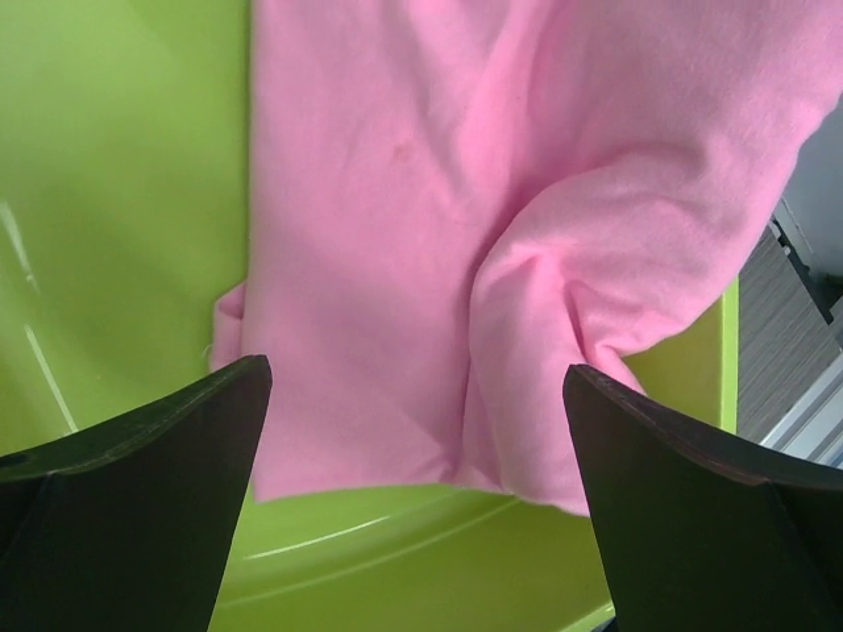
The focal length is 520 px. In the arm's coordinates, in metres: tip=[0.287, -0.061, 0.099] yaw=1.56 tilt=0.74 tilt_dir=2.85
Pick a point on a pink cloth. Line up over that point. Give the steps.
Pink cloth: at (507, 191)
Spot straight below the gripper: (378, 333)
Offset right in the image ≈ 0.051 m
Offset up in the image ≈ 0.058 m
Image right, in the arm's axes = (cos(yaw), sin(yaw)) = (cos(1.56), sin(1.56)) = (0.011, 1.000)
Image up, in the arm's axes = (-sin(yaw), cos(yaw)) = (-1.000, 0.011)
Move = offset right * image right + offset up * image up = 0.051 * (0.011, 1.000) + 0.058 * (-1.000, 0.011) = (-0.057, 0.052) m
New position = tip + move = (0.287, -0.061) + (-0.057, 0.052) = (0.230, -0.009) m
Length of the move = sqrt((-0.057)^2 + 0.052^2) = 0.077 m
Lined up to begin with (within 0.02 m)? 0.077 >= 0.02, so no
